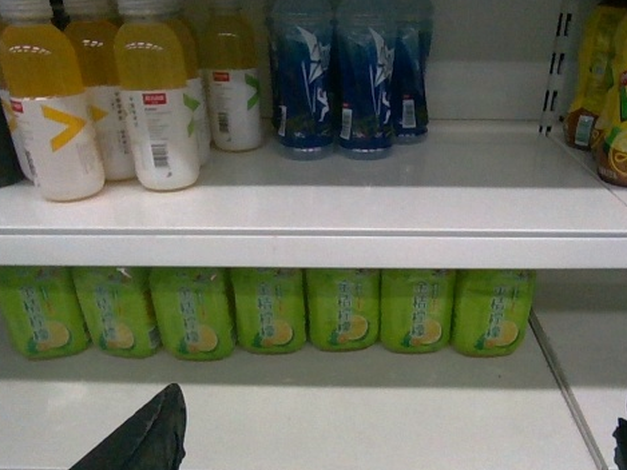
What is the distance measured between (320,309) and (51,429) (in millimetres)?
347

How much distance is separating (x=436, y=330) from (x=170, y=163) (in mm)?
389

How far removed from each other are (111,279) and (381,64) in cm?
41.5

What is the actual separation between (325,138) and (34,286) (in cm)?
40.9

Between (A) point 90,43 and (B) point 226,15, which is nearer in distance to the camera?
(A) point 90,43

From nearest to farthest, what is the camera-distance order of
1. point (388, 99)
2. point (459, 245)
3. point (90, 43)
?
point (459, 245), point (90, 43), point (388, 99)

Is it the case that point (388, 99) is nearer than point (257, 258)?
No

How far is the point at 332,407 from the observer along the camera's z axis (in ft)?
2.09

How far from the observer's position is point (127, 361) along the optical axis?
73.2 cm

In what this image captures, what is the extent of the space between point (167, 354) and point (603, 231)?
0.56 m

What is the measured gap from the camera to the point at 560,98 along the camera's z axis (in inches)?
29.27

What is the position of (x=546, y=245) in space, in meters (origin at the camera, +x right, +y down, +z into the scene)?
(0.207, 0.009, 0.463)

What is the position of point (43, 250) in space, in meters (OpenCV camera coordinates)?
(-0.243, 0.015, 0.502)

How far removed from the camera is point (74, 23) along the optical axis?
0.55 meters

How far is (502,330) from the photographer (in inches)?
26.67

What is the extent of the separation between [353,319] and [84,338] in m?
0.37

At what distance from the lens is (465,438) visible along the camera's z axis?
0.58 metres

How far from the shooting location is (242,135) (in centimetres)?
69.1

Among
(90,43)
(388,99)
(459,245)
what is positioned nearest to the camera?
(459,245)

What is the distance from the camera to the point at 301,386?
2.207 feet

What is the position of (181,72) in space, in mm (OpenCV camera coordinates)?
(-128, -158, 544)

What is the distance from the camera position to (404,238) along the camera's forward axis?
0.47 metres

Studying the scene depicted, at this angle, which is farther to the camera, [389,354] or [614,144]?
[389,354]
